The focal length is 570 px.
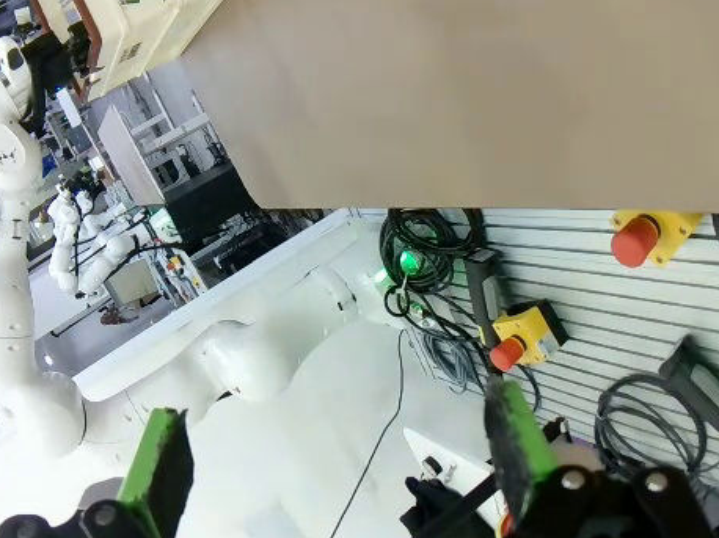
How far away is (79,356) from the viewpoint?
18.564 feet

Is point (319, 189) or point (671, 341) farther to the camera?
point (319, 189)

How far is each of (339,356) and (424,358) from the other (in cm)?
96.1

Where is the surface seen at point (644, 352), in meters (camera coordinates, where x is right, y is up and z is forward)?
(0.371, -0.110, 0.672)

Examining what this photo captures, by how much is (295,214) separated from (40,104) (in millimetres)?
2886

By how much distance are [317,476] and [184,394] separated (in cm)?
144.4

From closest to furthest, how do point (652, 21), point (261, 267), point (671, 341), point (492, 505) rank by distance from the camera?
point (652, 21)
point (671, 341)
point (492, 505)
point (261, 267)

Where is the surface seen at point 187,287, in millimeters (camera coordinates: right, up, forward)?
(-1056, -120, 3385)

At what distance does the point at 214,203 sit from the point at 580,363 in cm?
252.0

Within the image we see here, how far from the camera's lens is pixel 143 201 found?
343.1cm

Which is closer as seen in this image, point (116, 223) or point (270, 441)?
point (270, 441)

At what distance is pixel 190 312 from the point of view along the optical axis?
1.984 meters

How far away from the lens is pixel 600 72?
1.183 feet

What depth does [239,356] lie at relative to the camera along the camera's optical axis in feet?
2.774

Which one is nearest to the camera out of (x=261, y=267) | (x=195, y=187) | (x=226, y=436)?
(x=226, y=436)

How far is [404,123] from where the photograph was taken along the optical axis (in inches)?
22.83

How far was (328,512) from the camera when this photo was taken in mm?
2207

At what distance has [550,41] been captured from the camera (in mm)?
378

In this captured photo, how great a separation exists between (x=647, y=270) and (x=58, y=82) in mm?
864

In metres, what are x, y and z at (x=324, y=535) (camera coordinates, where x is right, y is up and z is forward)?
(-0.141, -1.119, 2.200)

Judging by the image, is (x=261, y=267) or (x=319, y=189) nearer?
(x=319, y=189)

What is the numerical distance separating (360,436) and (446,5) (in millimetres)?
2035

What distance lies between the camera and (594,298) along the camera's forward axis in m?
0.704
